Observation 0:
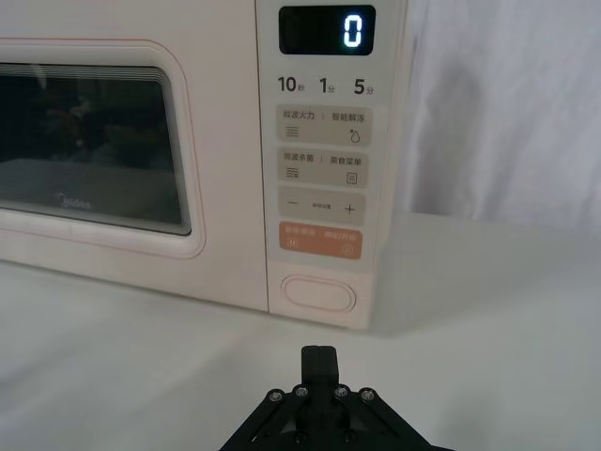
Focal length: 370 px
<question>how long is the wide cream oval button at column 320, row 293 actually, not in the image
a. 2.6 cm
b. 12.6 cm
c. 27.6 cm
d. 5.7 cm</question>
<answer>d</answer>
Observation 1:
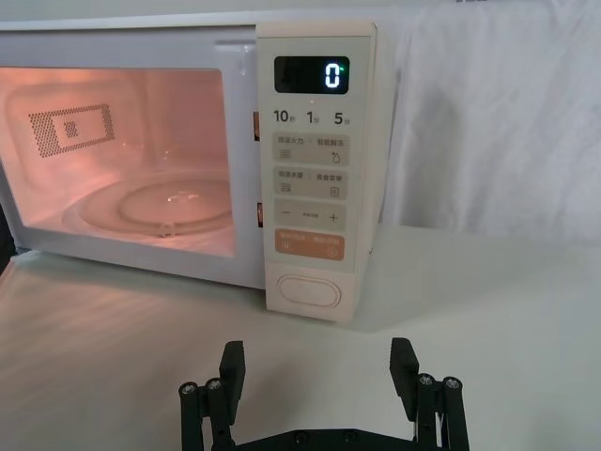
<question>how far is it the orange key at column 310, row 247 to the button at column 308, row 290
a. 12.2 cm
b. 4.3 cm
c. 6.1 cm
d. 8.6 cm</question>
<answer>b</answer>
